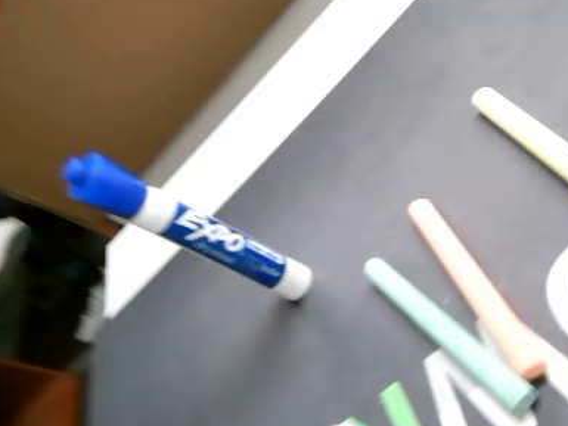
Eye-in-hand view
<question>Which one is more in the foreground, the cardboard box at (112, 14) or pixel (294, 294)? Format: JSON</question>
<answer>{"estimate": "pixel (294, 294)"}</answer>
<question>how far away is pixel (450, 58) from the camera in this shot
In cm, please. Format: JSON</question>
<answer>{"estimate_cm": 23.7}</answer>
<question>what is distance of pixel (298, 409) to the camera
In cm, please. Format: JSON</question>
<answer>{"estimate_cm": 21.8}</answer>
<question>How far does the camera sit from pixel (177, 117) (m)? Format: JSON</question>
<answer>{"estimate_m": 0.508}</answer>
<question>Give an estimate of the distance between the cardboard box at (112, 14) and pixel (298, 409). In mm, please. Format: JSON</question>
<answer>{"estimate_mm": 361}</answer>
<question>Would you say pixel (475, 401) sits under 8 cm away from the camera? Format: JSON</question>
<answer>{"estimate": false}</answer>
